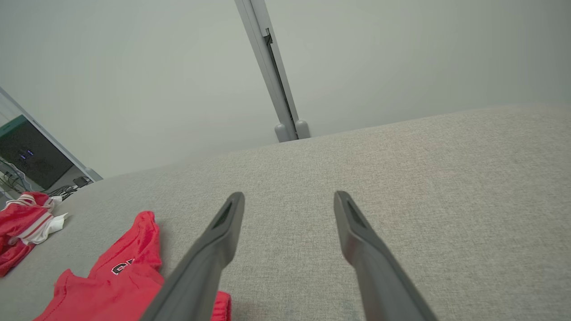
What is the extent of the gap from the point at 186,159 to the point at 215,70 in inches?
15.23

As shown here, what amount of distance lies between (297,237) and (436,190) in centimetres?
15.3

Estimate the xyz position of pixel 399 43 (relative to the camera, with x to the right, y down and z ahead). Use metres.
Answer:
(0.273, -0.280, 0.547)

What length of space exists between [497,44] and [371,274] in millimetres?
713

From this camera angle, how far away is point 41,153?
1528 mm

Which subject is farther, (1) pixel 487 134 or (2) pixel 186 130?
(2) pixel 186 130

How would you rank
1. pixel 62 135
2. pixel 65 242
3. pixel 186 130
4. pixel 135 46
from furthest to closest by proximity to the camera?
pixel 62 135 → pixel 186 130 → pixel 135 46 → pixel 65 242

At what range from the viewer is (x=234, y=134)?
2.558 feet

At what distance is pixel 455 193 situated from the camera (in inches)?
8.58

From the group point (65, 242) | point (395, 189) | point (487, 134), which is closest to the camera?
point (395, 189)

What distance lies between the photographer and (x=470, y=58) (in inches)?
21.17

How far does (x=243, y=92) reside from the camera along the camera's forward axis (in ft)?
2.242

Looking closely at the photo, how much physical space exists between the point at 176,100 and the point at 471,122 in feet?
2.475

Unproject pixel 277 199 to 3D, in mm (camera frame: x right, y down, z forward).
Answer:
(-11, 50, 279)

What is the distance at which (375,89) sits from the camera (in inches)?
24.35

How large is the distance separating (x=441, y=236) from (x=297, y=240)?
0.131 meters

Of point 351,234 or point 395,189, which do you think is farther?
point 395,189

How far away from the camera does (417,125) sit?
336mm

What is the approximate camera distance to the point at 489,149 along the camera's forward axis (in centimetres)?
25.2

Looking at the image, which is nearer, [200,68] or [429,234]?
[429,234]

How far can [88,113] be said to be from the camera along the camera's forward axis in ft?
2.632

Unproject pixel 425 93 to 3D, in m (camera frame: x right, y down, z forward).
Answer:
(0.377, -0.179, 0.604)

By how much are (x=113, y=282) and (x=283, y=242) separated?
0.616 feet
